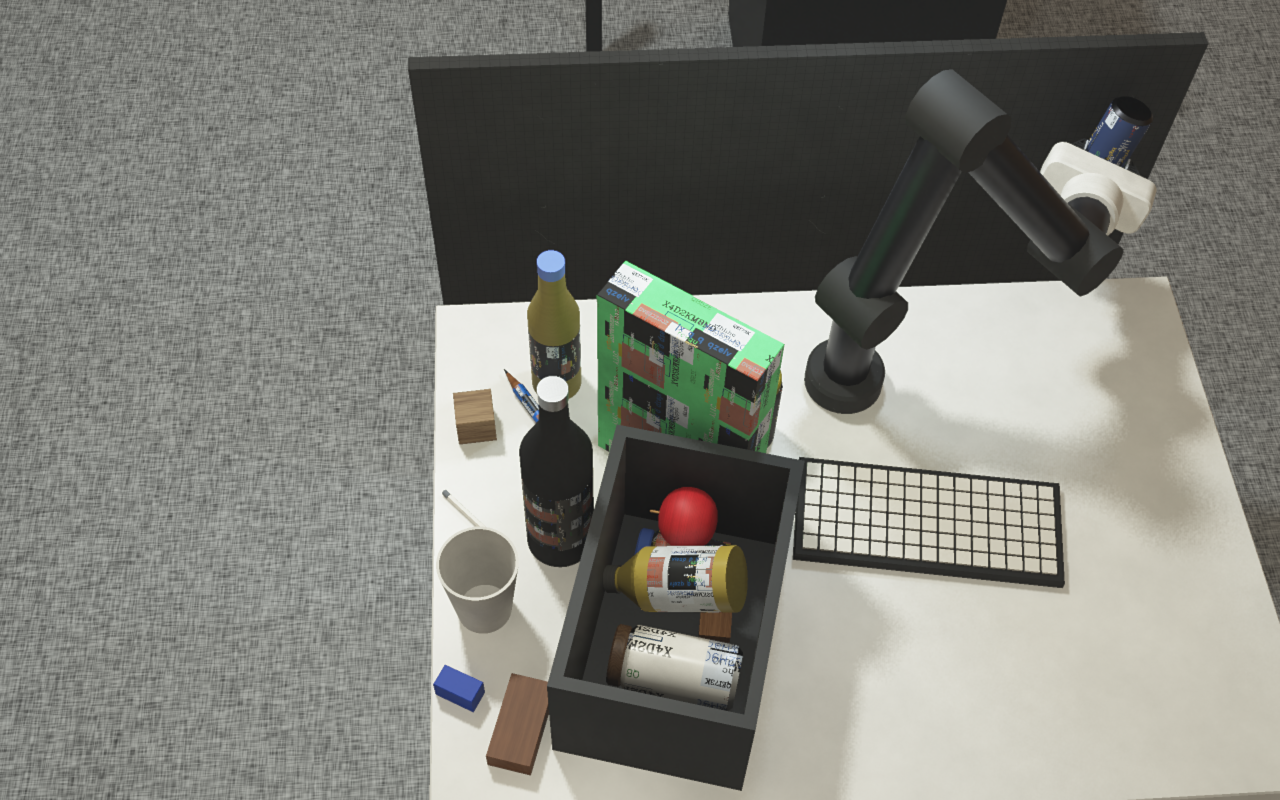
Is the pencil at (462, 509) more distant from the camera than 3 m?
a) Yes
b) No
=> b) No
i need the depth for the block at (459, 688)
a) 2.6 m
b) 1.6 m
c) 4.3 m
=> b) 1.6 m
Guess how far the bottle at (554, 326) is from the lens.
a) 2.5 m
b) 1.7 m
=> b) 1.7 m
